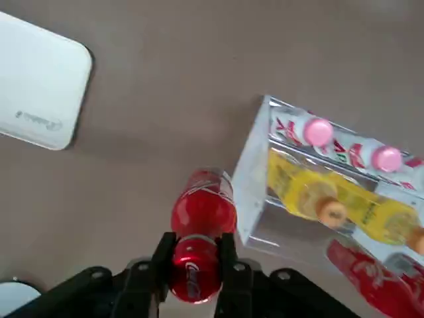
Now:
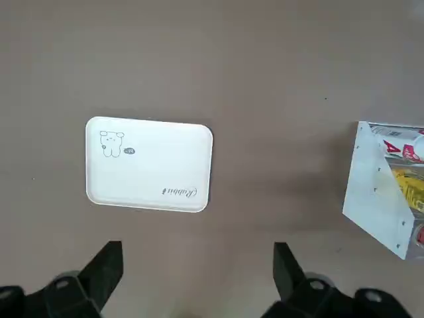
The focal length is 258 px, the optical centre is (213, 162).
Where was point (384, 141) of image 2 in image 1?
[276, 117]
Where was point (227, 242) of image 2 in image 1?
[87, 196]
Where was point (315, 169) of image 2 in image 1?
[206, 138]
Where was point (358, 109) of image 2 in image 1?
[267, 82]
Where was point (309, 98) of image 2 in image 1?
[216, 52]
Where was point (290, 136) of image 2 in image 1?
[186, 90]
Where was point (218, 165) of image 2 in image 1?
[93, 101]
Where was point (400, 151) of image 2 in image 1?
[284, 129]
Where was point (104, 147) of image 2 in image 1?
out of view
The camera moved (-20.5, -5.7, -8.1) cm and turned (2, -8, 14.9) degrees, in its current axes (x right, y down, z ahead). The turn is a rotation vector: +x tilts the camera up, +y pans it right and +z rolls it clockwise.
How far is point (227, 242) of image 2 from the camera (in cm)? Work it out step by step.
Same point in image 1: (87, 196)
Lens distortion: small
Without the rotation = (87, 196) rotated by (-2, 8, -14.9) degrees = (141, 228)
Shift in x = 141 − 227 = -86 px
Pixels from centre = 141 − 213 = -72 px
Depth = (focal length × move right − pixels from centre × move ahead) / shift = (258 × (-20.5) − (-72) × (-8.1)) / (-86) = (-5289 − 583.2) / (-86) = -5872.2 / (-86) = 68.3 cm
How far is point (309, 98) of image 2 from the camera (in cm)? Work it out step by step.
Same point in image 1: (216, 52)
Lens distortion: small
Without the rotation = (216, 52) rotated by (-2, 8, -14.9) degrees = (224, 60)
Shift in x = 224 − 309 = -85 px
Pixels from centre = 224 − 213 = 11 px
Depth = (focal length × move right − pixels from centre × move ahead) / shift = (258 × (-20.5) − 11 × (-8.1)) / (-85) = (-5289 − (-89.1)) / (-85) = -5199.9 / (-85) = 61.2 cm
